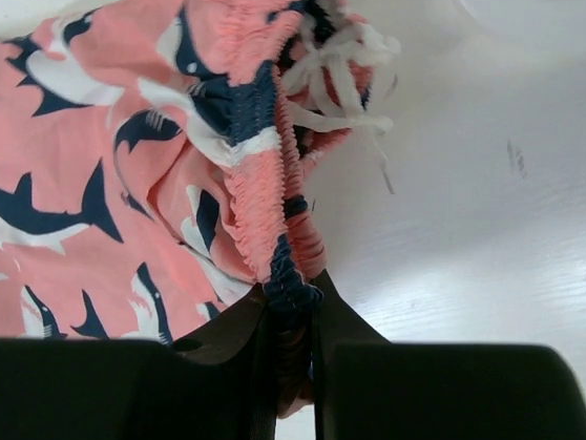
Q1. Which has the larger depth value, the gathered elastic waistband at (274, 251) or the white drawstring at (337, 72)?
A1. white drawstring

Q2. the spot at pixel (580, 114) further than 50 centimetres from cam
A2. no

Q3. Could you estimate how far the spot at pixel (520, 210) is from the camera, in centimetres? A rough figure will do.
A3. 22

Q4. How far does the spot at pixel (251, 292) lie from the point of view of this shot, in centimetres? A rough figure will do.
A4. 11

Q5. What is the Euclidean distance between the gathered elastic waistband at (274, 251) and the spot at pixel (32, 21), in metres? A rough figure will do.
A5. 0.30

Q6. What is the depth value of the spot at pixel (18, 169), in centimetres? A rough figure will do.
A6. 29

